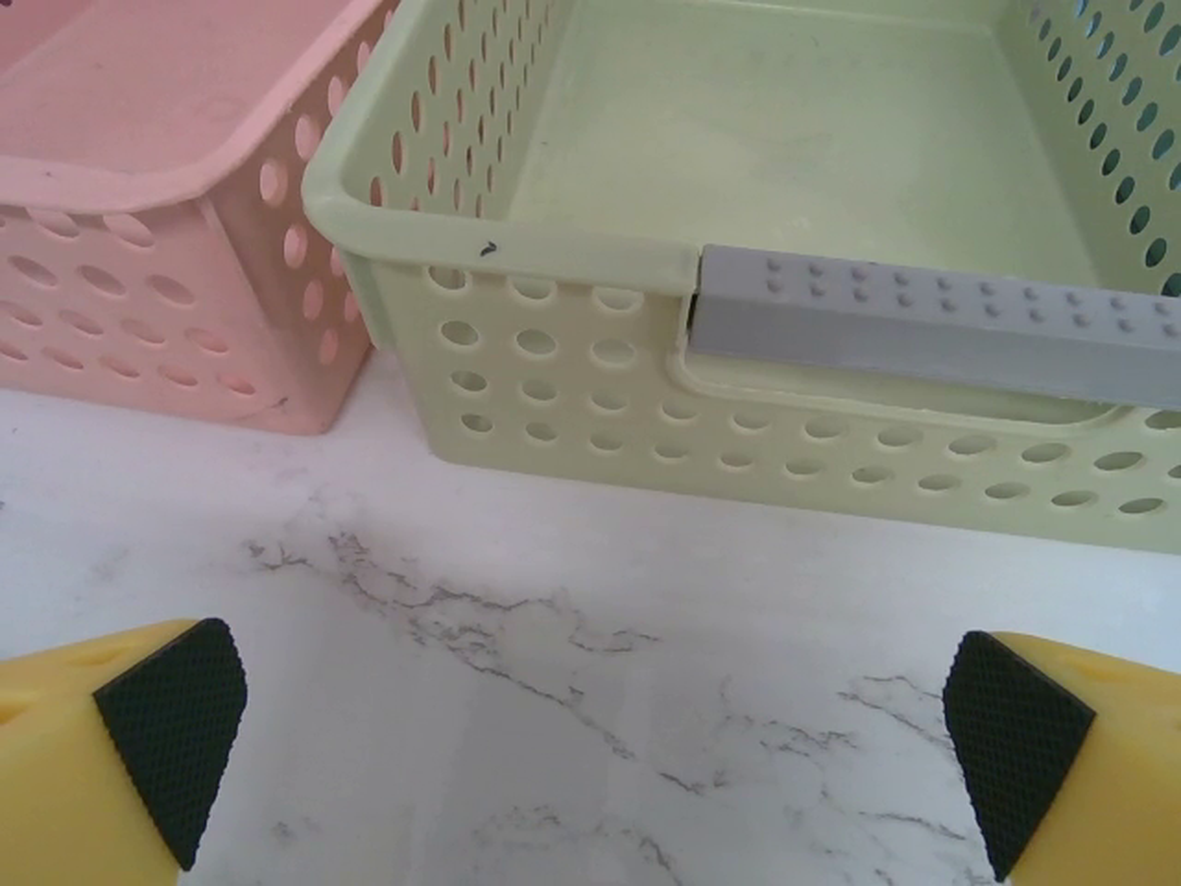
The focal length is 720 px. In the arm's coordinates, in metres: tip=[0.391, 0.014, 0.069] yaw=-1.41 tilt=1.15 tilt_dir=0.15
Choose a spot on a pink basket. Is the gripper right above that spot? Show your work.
Pink basket: at (170, 281)
Going straight down, the gripper lands at: (583, 770)
Error right in the picture ≈ -0.082 m
Error up in the picture ≈ 0.070 m
Picture right, in the arm's axes = (cos(yaw), sin(yaw)) = (cos(-1.41), sin(-1.41)) = (0.160, -0.987)
Picture up, in the arm's axes = (-sin(yaw), cos(yaw)) = (0.987, 0.160)
Move = error right × picture right + error up × picture up = -0.082 × (0.160, -0.987) + 0.070 × (0.987, 0.160) = (0.056, 0.092) m
Goal = tip + move = (0.391, 0.014) + (0.056, 0.092) = (0.447, 0.106) m
Length of the move = √(0.056² + 0.092²) = 0.108 m
Lined up (within 0.02 m)? 0.108 ≥ 0.02, so no
